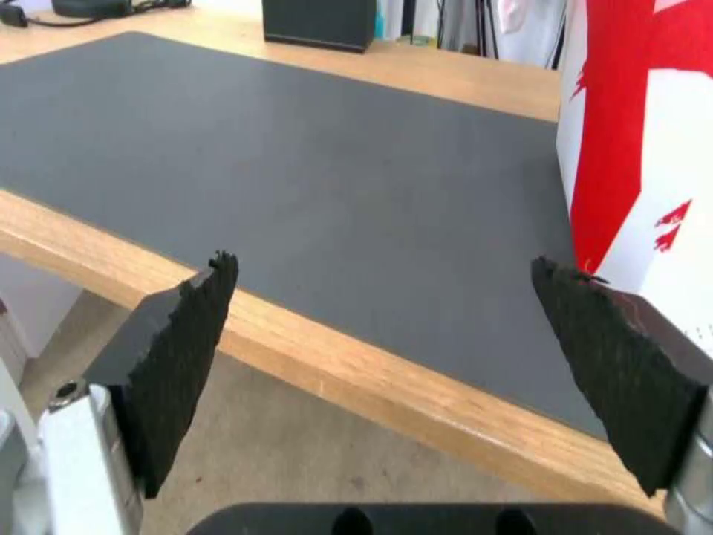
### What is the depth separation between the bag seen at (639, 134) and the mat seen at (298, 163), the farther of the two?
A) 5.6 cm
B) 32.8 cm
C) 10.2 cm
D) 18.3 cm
D

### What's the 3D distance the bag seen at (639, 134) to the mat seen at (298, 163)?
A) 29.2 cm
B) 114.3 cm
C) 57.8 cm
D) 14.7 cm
A

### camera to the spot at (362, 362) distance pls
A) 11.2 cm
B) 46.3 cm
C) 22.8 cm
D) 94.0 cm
C

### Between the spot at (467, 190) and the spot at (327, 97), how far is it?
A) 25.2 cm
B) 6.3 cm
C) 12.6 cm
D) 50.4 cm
A

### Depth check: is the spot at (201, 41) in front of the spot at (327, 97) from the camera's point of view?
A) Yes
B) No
B

